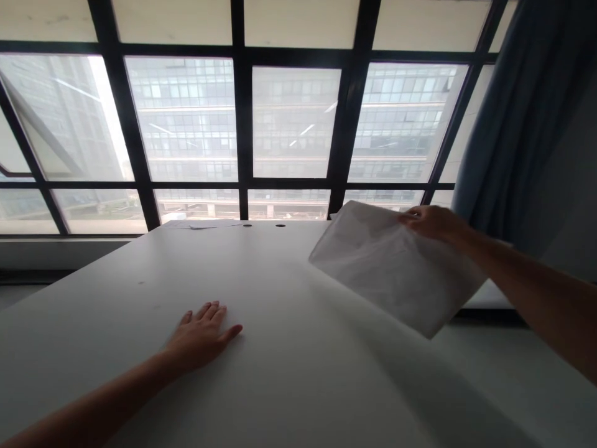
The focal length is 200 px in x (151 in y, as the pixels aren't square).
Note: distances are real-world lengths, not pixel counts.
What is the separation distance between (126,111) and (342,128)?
5.352ft

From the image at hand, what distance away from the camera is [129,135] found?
1339mm

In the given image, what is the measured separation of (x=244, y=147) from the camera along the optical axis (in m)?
1.489

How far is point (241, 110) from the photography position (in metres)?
1.380

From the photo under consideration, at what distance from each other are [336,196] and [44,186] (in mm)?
2557

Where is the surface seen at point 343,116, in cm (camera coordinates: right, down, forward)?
(32.5, -108.5, 161.7)

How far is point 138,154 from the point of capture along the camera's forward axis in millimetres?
1388

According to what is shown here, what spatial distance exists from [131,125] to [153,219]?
1020 millimetres

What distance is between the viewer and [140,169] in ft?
4.679

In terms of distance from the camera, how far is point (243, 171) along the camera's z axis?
5.237ft

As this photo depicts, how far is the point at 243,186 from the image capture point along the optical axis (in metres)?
1.647

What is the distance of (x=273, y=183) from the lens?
1676 mm

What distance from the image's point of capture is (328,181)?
1779mm

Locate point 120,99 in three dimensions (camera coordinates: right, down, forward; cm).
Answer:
(-125.1, -118.2, 122.6)

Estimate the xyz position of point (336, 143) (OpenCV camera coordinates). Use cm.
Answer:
(29.0, -85.6, 167.8)
